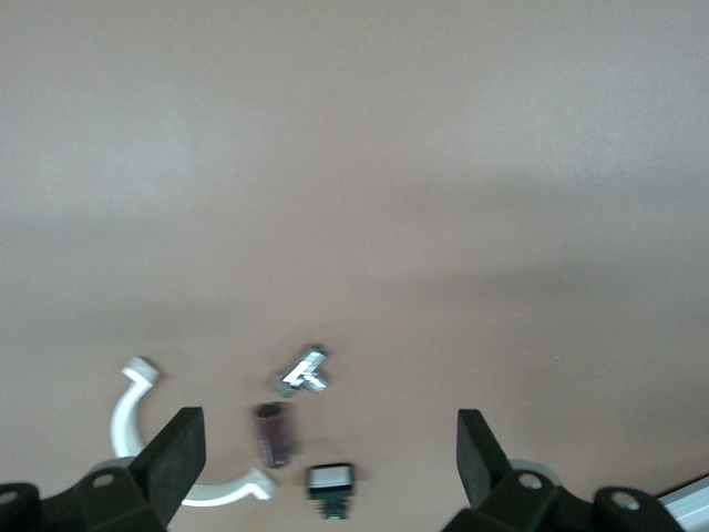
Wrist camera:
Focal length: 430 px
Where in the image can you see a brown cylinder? 273,433
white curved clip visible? Yes
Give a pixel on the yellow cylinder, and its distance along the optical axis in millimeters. No yellow cylinder in this image
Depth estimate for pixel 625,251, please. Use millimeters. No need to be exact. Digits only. 430
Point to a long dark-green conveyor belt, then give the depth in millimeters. No long dark-green conveyor belt in view
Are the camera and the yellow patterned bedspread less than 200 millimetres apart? Yellow patterned bedspread not found
